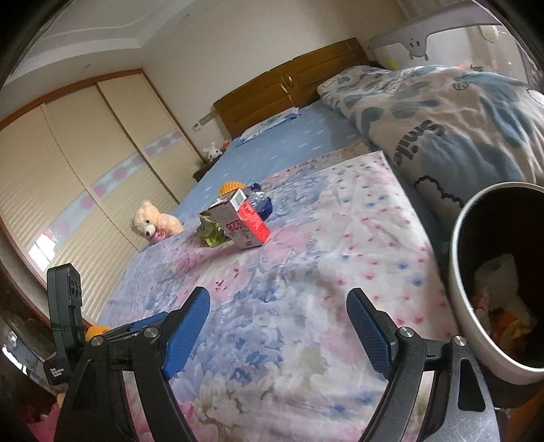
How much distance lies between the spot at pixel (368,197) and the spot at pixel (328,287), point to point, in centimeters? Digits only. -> 14.2
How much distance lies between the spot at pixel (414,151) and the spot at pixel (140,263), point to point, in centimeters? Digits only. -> 79.2
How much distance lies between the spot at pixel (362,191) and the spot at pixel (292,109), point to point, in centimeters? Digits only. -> 195.3
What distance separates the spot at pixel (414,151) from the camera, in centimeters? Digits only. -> 30.5
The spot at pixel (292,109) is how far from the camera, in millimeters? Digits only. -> 1825
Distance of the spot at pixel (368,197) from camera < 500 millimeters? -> Yep.
